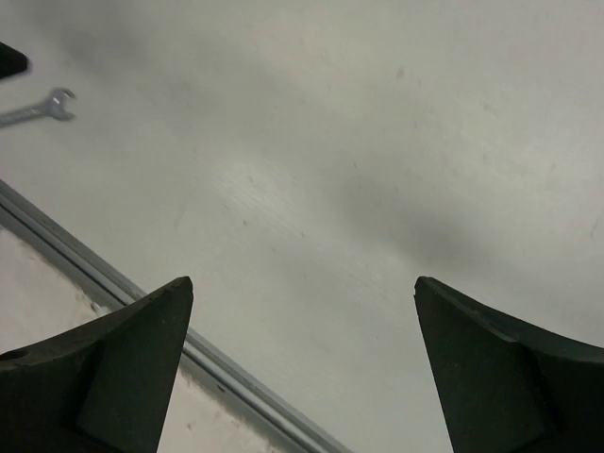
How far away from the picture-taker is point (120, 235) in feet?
1.13

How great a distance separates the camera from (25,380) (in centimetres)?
6.2

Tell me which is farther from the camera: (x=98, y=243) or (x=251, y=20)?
(x=98, y=243)

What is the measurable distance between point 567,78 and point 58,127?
415 mm

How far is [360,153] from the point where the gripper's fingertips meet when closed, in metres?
0.14

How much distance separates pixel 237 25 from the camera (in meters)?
0.28

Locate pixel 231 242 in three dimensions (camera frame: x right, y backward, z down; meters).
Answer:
(-0.062, -0.305, 0.011)

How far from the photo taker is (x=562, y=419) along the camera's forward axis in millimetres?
63

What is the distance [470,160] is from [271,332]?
198 millimetres

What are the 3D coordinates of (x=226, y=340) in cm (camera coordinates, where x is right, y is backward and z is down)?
(-6.9, -32.1, 9.6)

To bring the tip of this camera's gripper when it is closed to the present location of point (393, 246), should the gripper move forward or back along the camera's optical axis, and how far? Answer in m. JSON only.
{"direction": "forward", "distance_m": 0.114}

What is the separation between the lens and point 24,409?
6.2cm

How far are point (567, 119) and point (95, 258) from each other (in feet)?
1.31

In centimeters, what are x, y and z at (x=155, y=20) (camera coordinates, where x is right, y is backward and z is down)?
(-12.4, -30.1, -17.1)

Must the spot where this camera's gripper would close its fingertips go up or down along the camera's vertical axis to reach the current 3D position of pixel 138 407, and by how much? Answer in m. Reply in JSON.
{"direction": "down", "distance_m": 0.026}

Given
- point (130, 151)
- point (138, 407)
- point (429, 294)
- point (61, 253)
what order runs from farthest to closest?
point (61, 253) > point (130, 151) > point (429, 294) > point (138, 407)

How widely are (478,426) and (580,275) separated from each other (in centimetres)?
18.5

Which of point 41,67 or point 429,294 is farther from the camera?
point 41,67

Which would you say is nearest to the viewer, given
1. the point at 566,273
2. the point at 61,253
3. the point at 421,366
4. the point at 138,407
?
the point at 138,407

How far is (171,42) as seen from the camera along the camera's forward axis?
29.9 cm

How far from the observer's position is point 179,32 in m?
0.29

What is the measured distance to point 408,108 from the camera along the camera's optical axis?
0.811 ft

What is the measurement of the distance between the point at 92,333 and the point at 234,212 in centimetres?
21.5

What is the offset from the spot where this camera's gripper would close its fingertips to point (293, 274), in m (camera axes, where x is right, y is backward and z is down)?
(-0.008, -0.142, 0.012)

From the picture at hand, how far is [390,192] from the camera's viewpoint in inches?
10.16

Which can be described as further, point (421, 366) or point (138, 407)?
point (421, 366)

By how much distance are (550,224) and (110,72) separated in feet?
1.19
